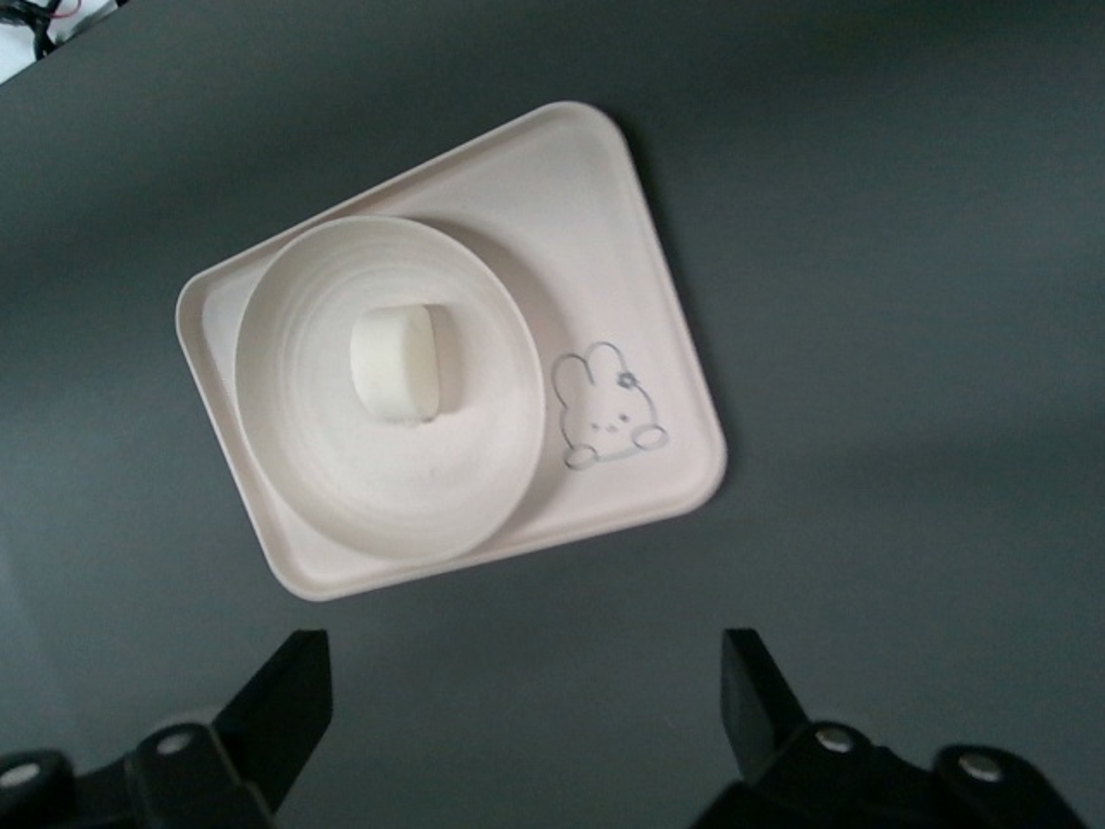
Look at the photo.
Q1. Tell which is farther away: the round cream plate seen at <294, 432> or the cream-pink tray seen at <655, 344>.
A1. the round cream plate

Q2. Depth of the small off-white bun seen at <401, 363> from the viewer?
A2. 35 centimeters

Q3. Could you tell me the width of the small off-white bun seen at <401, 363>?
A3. 5 centimeters

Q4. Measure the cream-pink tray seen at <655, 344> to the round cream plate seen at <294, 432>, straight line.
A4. 23 centimeters

